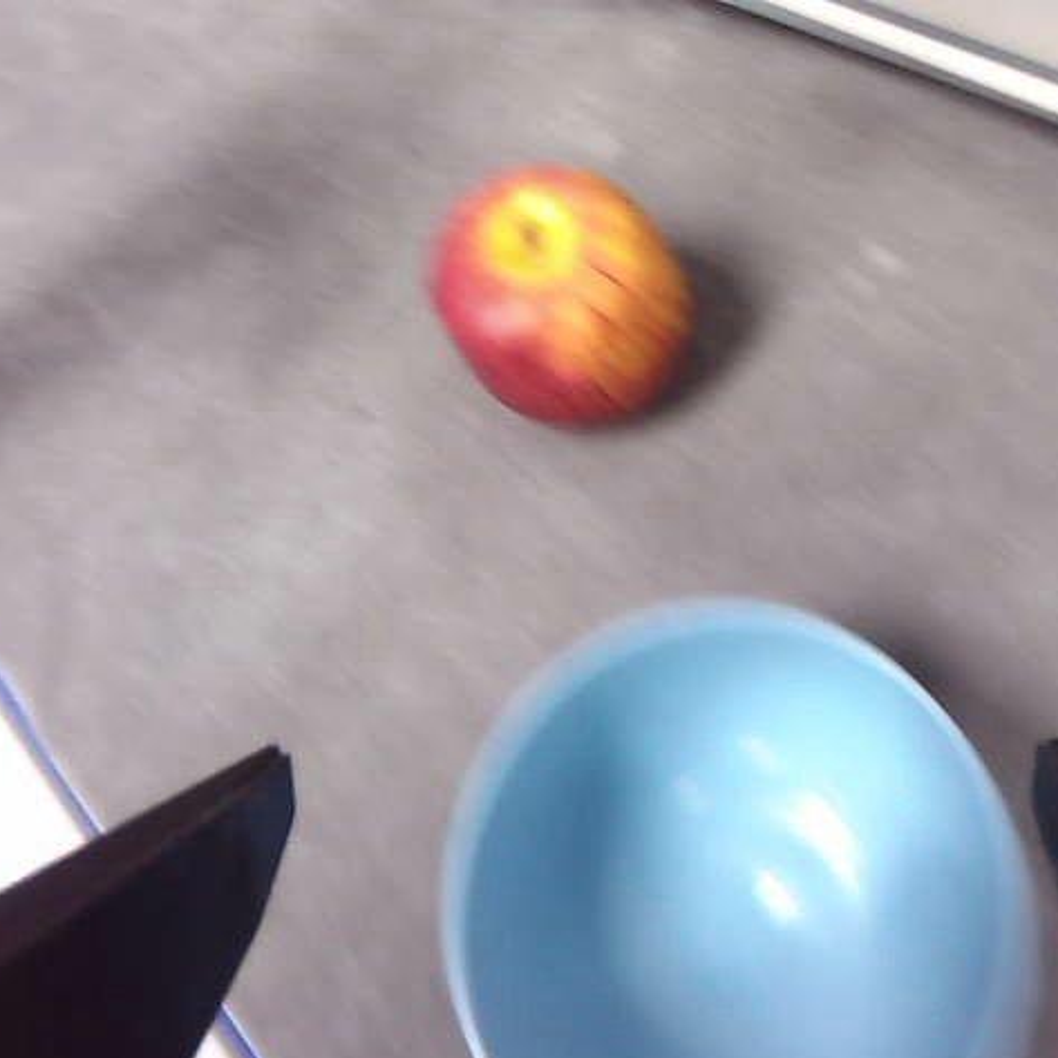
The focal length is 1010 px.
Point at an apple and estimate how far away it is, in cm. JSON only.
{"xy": [562, 294], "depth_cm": 28.6}
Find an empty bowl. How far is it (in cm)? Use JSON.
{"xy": [739, 853], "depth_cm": 26.1}
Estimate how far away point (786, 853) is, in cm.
26.0
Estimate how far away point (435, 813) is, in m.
0.292
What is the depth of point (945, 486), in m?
0.290
